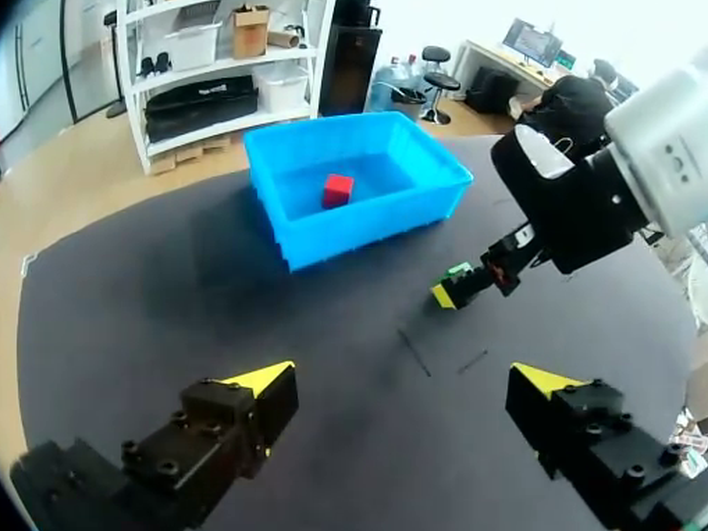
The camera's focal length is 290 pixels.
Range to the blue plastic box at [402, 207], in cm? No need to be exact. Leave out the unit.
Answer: 29
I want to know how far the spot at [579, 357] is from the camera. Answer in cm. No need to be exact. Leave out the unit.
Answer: 26
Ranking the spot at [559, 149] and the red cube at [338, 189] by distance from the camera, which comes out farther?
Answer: spot at [559, 149]
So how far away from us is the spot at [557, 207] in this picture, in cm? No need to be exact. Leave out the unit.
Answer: 15
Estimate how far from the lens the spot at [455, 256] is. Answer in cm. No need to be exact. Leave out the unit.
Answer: 33
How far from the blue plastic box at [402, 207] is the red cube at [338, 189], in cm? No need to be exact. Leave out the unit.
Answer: 8
